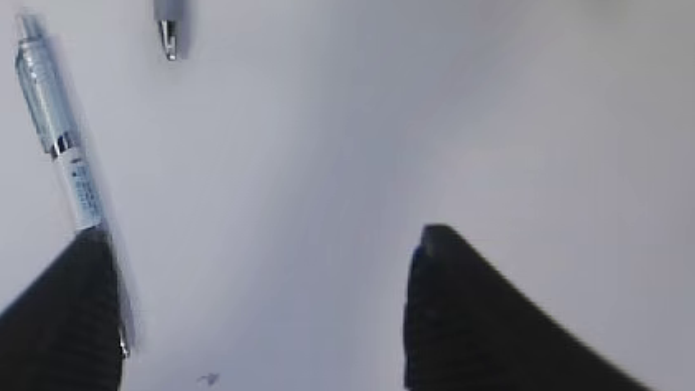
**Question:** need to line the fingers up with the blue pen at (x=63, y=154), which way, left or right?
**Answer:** left

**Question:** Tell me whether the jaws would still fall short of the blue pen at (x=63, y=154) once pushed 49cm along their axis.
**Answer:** no

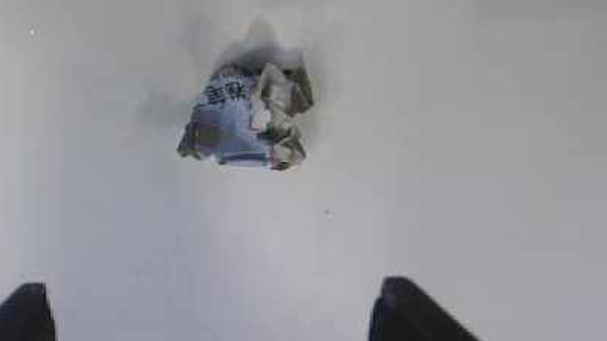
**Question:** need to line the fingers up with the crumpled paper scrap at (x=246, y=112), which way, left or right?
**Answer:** right

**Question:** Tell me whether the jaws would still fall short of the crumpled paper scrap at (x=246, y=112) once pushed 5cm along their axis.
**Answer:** yes

